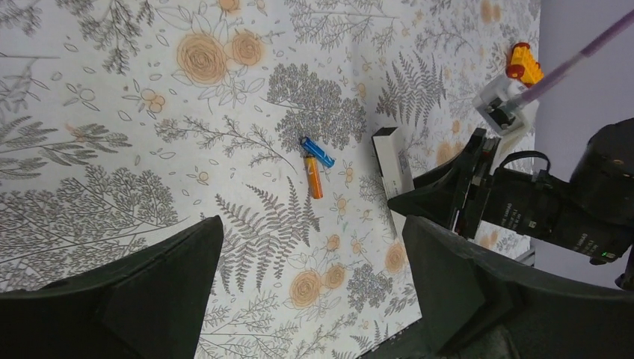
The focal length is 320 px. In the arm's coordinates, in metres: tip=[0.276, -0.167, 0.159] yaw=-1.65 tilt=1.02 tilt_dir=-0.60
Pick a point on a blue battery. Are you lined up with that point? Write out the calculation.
Blue battery: at (309, 145)
Going straight down, the gripper lands at: (204, 199)
Offset right in the image: about 0.100 m
Offset up in the image: about 0.047 m
Image right, in the arm's axes = (cos(yaw), sin(yaw)) = (cos(-1.65), sin(-1.65)) = (-0.079, -0.997)
Image up, in the arm's axes = (-sin(yaw), cos(yaw)) = (0.997, -0.079)
Move = offset right * image right + offset up * image up = 0.100 * (-0.079, -0.997) + 0.047 * (0.997, -0.079) = (0.039, -0.103) m
Goal = tip + move = (0.276, -0.167) + (0.039, -0.103) = (0.315, -0.270) m
Length of the move = sqrt(0.039^2 + (-0.103)^2) = 0.110 m
Lined up (within 0.02 m)? 0.110 >= 0.02, so no
